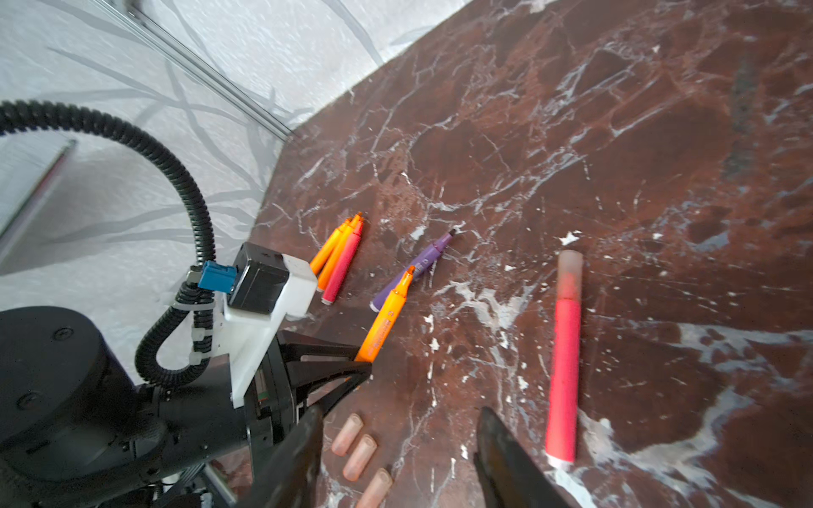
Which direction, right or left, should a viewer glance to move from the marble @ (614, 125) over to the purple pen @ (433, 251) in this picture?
Left.
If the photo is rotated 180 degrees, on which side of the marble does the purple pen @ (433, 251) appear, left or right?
Right.
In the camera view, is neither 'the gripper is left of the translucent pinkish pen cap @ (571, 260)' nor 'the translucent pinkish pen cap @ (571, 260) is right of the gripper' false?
Yes.
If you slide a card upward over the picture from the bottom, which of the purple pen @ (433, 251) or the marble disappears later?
The marble.
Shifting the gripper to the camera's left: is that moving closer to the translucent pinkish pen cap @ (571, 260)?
No.
